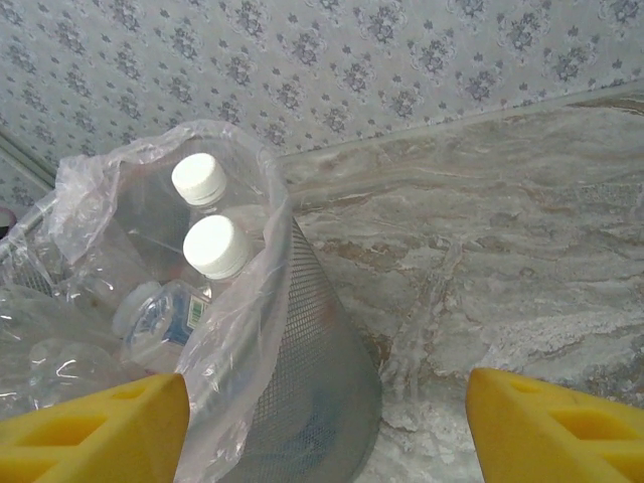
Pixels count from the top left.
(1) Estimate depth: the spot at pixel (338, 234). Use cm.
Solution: 55.9 centimetres
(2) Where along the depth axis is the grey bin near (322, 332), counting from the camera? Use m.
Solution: 0.255 metres
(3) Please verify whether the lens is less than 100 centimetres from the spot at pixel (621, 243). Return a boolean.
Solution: true
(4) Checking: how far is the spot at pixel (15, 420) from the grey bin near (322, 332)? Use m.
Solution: 0.195 metres
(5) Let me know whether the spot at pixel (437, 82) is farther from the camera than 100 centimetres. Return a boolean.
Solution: false
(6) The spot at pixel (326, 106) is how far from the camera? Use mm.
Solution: 646 millimetres
